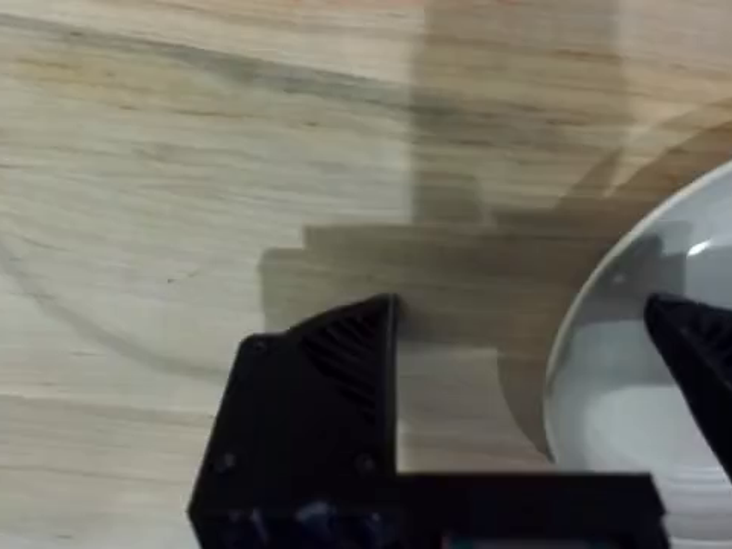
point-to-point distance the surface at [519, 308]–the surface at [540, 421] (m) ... 0.05
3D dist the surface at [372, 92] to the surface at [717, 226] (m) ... 0.13
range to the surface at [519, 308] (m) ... 0.21
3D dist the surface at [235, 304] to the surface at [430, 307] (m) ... 0.07
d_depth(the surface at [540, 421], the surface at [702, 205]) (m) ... 0.04
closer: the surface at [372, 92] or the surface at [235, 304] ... surface at [372, 92]
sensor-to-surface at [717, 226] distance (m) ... 0.20
